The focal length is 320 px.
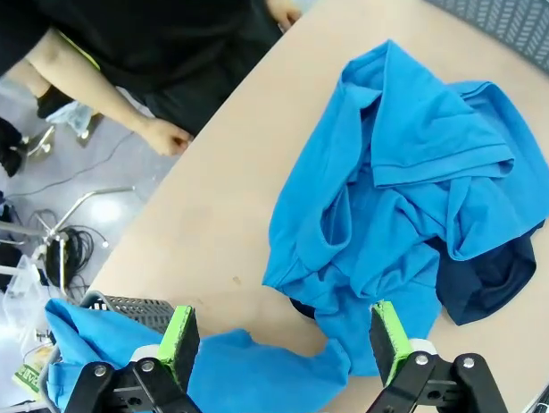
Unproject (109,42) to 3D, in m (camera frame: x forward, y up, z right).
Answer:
(0.423, 0.260, -0.262)

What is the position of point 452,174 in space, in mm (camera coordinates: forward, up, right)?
(292, 32, 178)

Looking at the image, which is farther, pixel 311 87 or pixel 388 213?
pixel 311 87

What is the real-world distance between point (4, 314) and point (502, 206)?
310.7 centimetres

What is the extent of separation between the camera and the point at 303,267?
0.305 m

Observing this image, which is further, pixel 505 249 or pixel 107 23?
pixel 107 23

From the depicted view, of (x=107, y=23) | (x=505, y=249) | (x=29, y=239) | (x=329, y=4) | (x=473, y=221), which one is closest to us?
(x=473, y=221)

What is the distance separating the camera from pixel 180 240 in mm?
434

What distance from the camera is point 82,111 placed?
1675 mm

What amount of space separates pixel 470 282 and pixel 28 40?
26.56 inches

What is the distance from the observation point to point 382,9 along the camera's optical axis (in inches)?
16.32

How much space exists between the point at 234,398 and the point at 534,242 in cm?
36.7

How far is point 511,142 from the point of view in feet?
1.028

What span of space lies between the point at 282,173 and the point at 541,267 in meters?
0.351

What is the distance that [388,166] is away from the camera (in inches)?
12.28

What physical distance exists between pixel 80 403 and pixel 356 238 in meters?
0.278

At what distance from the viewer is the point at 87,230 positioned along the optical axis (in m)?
1.632

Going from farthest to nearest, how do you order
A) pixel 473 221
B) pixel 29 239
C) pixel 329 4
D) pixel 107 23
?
pixel 29 239
pixel 329 4
pixel 107 23
pixel 473 221

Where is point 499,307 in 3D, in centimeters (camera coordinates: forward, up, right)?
(28.8, -11.3, 25.1)

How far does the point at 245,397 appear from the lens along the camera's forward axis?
238 mm

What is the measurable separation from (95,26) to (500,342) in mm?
693

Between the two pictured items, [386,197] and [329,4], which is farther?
[329,4]

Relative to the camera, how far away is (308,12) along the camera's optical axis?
451mm
